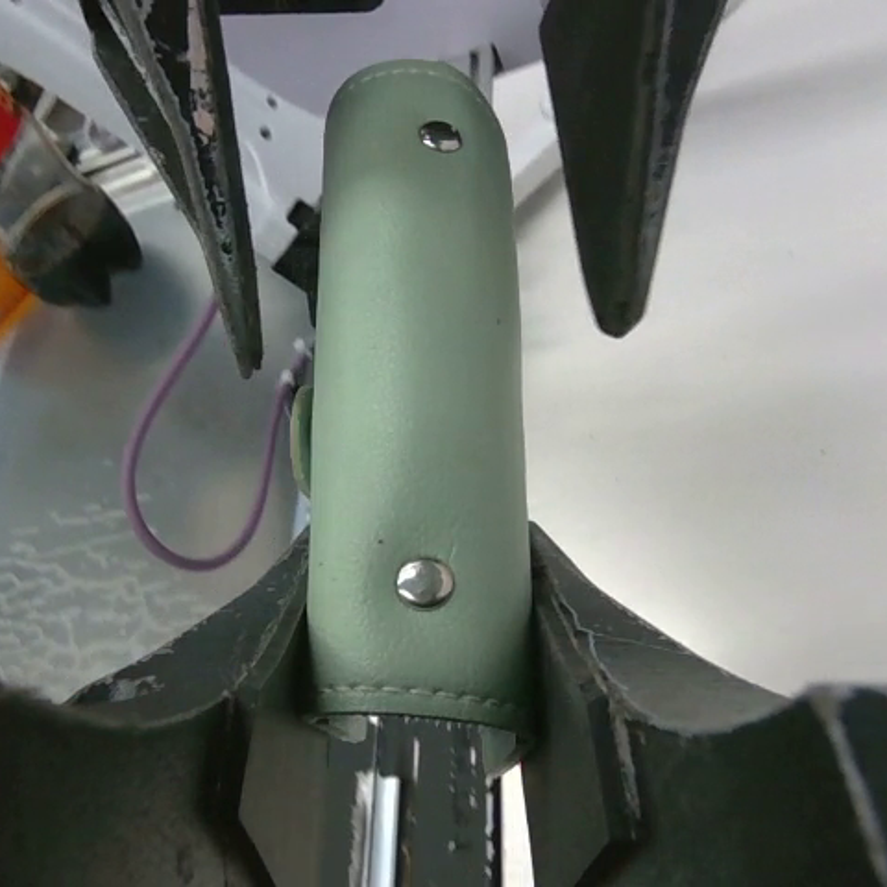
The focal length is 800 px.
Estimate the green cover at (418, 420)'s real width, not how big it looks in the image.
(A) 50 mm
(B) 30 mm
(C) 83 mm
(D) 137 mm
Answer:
(B)
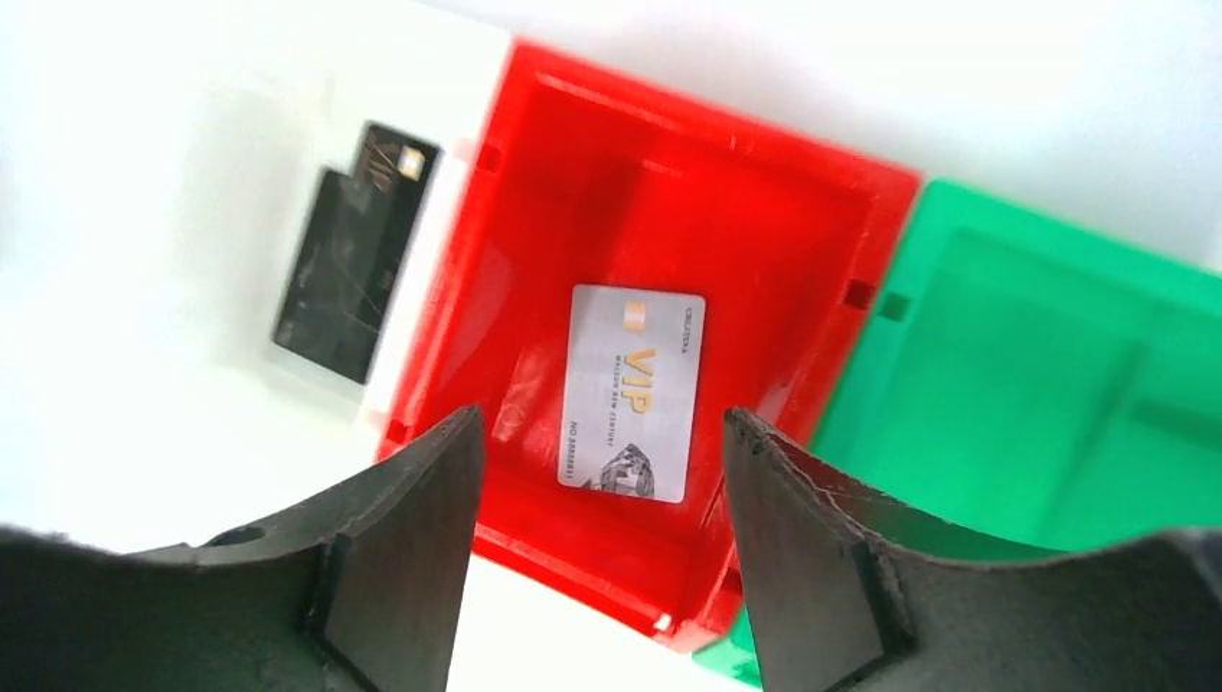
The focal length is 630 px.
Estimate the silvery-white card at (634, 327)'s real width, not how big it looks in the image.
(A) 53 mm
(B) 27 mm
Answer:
(A)
